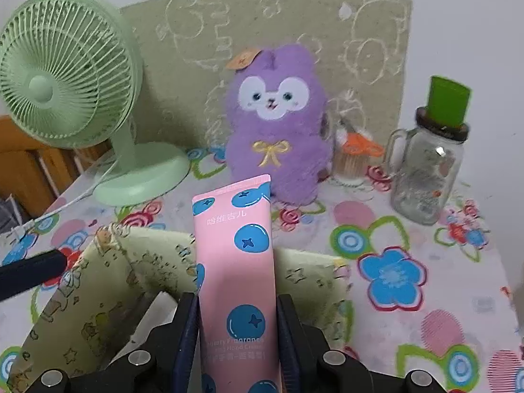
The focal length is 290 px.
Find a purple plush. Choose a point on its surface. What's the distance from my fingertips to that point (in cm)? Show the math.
Where the fingertips would meet: at (238, 309), depth ≈ 12.9 cm
Purple plush: at (276, 99), depth ≈ 34.3 cm
Forward = object depth - fingertip depth = 34.3 - 12.9 = 21.4 cm
Right of the fingertips ≈ 5.0 cm
Down from the fingertips ≈ -19.9 cm
Distance = sqrt(forward^2 + right^2 + down^2) = sqrt(21.4^2 + 5.0^2 + (-19.9)^2) = 29.6 cm
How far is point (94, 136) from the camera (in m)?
0.336
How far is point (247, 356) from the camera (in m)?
0.094
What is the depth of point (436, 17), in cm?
25.4
